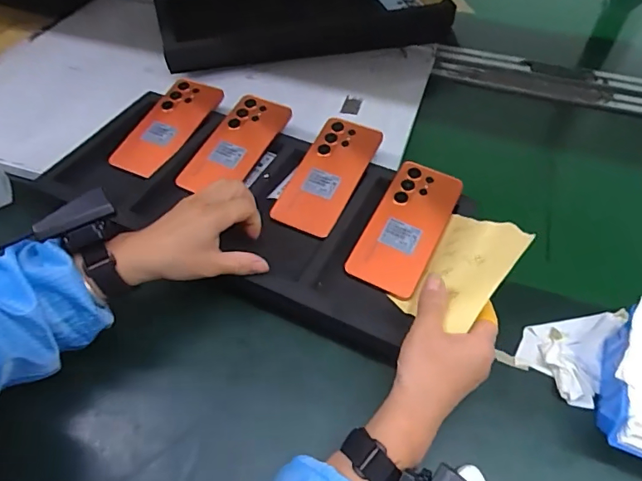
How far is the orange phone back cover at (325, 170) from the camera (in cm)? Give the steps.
Edge pixels: (358, 124), (296, 229)
Physical span ≈ 14.7 cm
Span in pixels = √((358 − 296)² + (229 − 124)²) = 122 px
Focal length ≈ 470 px
Distance = focal length × physical span ÷ span in pixels = 470 × 14.7 ÷ 122 = 56.6 cm
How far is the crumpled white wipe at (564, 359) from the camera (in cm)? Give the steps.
Edge pixels: (623, 309), (585, 408)
Physical span ≈ 11.0 cm
Span in pixels = √((623 − 585)² + (408 − 309)²) = 106 px
Distance = focal length × physical span ÷ span in pixels = 470 × 11.0 ÷ 106 = 48.8 cm
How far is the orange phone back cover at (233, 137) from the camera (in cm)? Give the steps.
Edge pixels: (267, 100), (193, 192)
Physical span ≈ 15.0 cm
Span in pixels = √((267 − 193)² + (192 − 100)²) = 118 px
Distance = focal length × physical span ÷ span in pixels = 470 × 15.0 ÷ 118 = 59.7 cm
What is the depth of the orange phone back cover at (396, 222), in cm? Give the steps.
Edge pixels: (433, 169), (375, 286)
Physical span ≈ 14.5 cm
Span in pixels = √((433 − 375)² + (286 − 169)²) = 131 px
Distance = focal length × physical span ÷ span in pixels = 470 × 14.5 ÷ 131 = 52.0 cm
